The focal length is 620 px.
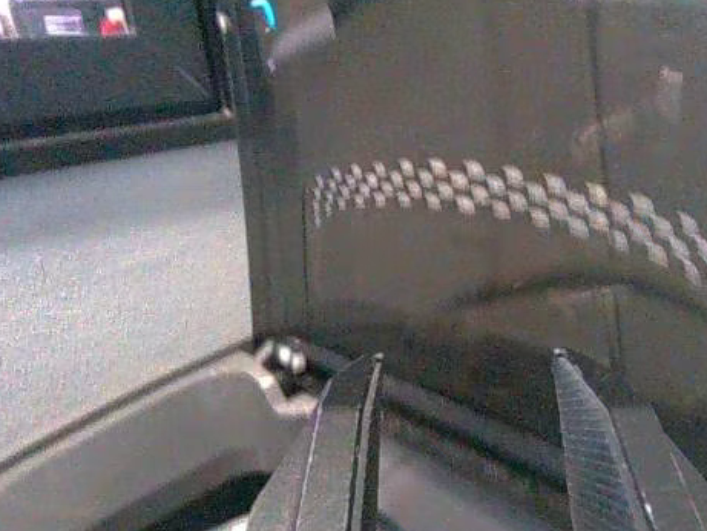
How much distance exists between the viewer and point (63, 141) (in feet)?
1.73

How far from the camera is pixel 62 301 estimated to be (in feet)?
1.72

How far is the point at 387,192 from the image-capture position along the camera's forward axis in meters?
0.38

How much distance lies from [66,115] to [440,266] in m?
0.40

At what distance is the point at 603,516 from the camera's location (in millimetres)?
79

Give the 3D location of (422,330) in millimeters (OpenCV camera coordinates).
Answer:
(44, 41, 386)

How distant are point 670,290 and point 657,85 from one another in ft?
0.27

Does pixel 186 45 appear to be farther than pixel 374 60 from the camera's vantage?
Yes

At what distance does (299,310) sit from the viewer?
0.49 metres

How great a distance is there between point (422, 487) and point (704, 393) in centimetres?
17.9

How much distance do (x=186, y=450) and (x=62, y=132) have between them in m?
0.30

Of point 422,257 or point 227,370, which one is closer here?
point 422,257

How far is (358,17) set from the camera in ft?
1.17

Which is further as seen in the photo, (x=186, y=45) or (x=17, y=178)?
(x=186, y=45)

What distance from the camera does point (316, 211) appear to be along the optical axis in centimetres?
44.4

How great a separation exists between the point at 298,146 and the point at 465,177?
0.15 metres

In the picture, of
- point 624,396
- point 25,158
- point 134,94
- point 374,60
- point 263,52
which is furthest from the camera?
point 134,94

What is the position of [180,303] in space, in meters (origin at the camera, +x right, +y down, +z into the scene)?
(-0.156, 0.035, 0.574)

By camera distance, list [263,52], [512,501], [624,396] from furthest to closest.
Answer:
1. [263,52]
2. [512,501]
3. [624,396]

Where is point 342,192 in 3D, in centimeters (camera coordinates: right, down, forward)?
(-0.6, -4.8, 41.7)

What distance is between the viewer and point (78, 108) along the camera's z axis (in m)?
0.58

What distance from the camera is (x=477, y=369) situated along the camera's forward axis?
1.155ft

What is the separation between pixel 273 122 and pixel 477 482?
28.2cm
